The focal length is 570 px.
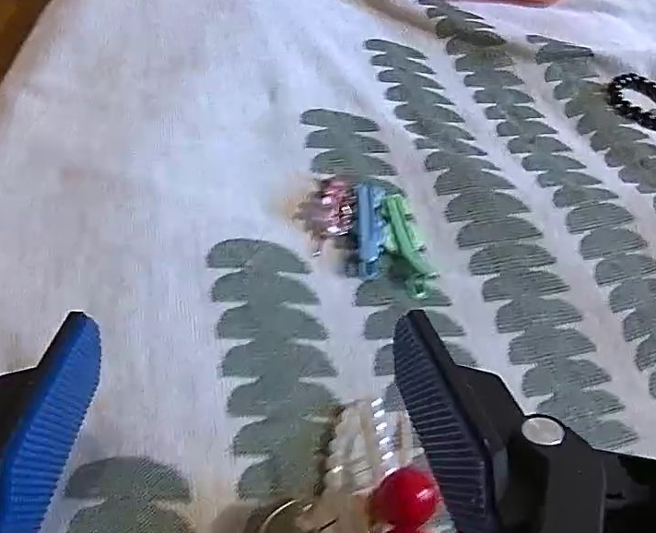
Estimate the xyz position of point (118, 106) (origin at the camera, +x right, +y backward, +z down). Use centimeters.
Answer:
(-11.9, -29.9, -9.0)

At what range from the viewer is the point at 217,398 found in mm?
210

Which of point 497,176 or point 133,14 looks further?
point 133,14

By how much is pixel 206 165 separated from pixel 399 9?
0.212 m

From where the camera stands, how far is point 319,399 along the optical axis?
21.9 cm

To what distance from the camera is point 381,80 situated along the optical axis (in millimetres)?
346

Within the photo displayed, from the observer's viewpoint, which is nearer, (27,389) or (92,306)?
(27,389)

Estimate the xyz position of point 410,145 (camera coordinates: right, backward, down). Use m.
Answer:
(0.047, -0.312, -0.066)

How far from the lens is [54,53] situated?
34.4 centimetres

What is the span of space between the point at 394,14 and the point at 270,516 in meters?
0.352

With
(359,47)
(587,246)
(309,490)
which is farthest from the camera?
(359,47)

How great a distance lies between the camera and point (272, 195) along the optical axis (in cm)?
27.4

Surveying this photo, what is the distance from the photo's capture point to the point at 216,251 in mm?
247

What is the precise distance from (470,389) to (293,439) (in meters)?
0.128

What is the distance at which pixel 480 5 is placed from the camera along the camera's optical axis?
0.416 m

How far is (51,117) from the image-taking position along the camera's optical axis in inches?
11.77

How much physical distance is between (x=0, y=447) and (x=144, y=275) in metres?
0.171

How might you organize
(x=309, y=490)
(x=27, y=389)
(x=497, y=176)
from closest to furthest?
(x=27, y=389) < (x=309, y=490) < (x=497, y=176)

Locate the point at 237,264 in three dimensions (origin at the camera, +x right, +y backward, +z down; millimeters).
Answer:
(-39, -245, -1)

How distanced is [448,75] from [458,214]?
0.425 ft

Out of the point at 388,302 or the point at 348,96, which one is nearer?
the point at 388,302

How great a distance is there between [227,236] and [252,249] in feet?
0.046

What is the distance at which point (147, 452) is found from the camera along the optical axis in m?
0.193
